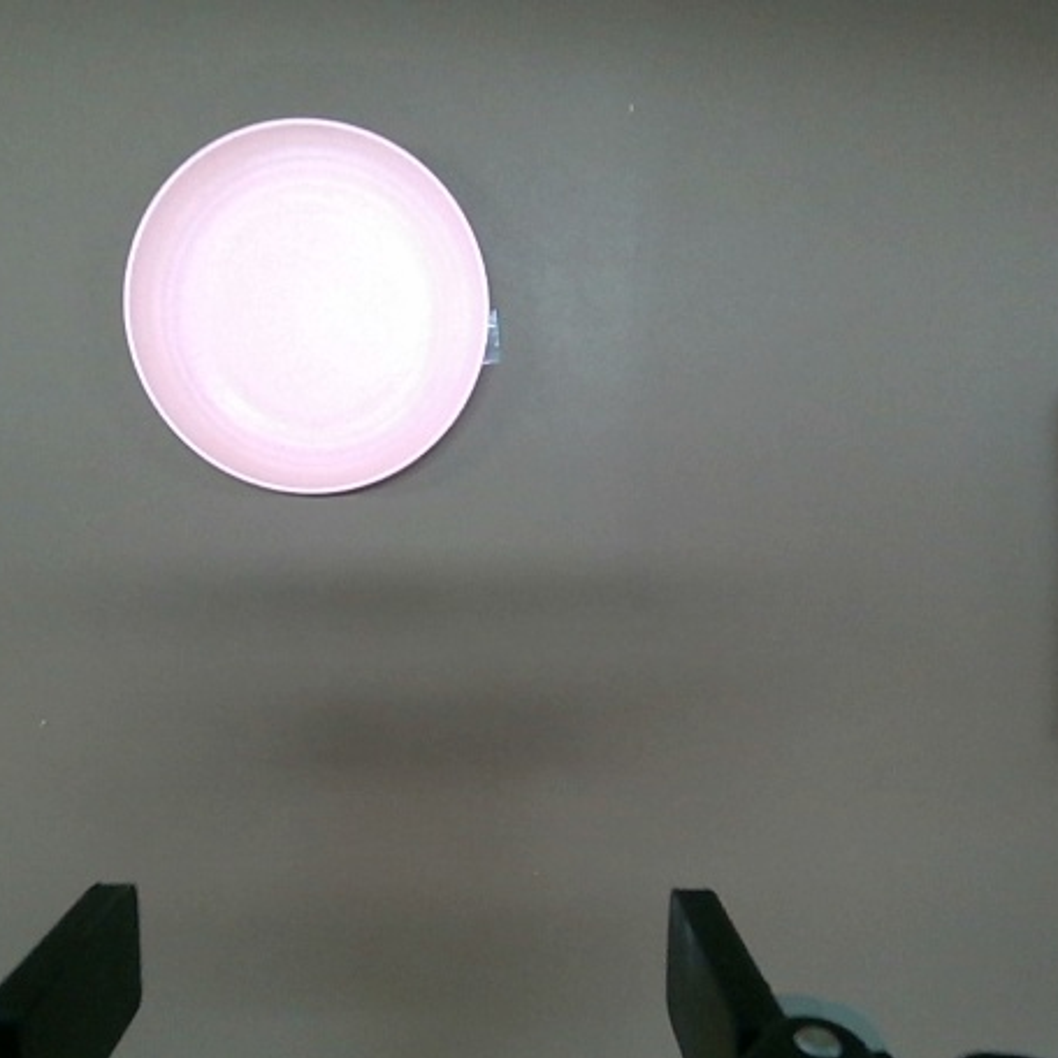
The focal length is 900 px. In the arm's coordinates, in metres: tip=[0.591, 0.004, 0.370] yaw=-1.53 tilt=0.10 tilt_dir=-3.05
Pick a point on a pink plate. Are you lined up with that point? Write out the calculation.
Pink plate: pixel (307, 305)
Going straight down, the gripper lands at: (443, 552)
Offset right in the image ≈ -0.072 m
Offset up in the image ≈ 0.143 m
Image right, in the arm's axes = (cos(yaw), sin(yaw)) = (cos(-1.53), sin(-1.53)) = (0.041, -0.999)
Image up, in the arm's axes = (-sin(yaw), cos(yaw)) = (0.999, 0.041)
Move = offset right × image right + offset up × image up = -0.072 × (0.041, -0.999) + 0.143 × (0.999, 0.041) = (0.140, 0.078) m
Target = tip + move = (0.591, 0.004) + (0.140, 0.078) = (0.731, 0.082) m
Distance to move = √(0.140² + 0.078²) = 0.160 m
Lined up (within 0.02 m)? 0.160 ≥ 0.02, so no
